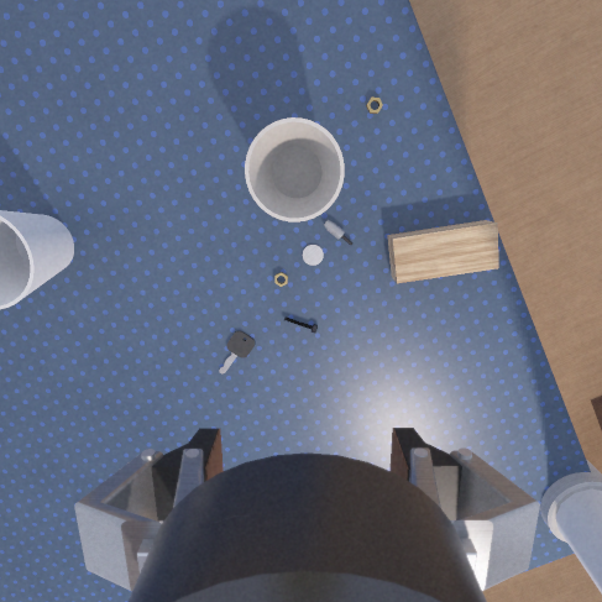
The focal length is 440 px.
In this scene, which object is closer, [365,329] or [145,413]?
[365,329]

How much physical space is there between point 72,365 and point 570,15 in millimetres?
1359

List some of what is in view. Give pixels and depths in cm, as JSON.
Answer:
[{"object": "key", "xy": [237, 347], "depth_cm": 47.5}, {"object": "block", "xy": [444, 251], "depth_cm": 41.9}, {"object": "plug", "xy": [336, 231], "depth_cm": 43.4}, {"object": "bolt", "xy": [303, 324], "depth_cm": 46.4}, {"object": "nut", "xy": [279, 283], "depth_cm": 45.3}, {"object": "cup", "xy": [294, 169], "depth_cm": 42.5}]

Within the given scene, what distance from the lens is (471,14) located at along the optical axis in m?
1.104

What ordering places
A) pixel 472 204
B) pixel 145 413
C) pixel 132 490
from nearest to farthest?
pixel 132 490 < pixel 472 204 < pixel 145 413

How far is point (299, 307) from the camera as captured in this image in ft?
1.528

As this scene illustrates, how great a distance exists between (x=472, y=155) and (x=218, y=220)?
982 millimetres

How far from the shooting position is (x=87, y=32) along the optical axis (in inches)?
15.72

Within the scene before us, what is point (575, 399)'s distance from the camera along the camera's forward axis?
1.386 metres

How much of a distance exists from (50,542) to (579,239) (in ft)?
4.584

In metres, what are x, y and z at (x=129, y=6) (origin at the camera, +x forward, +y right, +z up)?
(0.393, -0.152, 0.260)

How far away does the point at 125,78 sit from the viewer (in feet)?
1.341

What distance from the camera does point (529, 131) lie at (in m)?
1.175

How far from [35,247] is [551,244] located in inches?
51.08

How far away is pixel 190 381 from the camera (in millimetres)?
491

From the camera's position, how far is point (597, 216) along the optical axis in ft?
4.045

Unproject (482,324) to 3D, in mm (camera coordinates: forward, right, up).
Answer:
(469, 195, -25)

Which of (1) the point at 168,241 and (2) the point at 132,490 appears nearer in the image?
(2) the point at 132,490
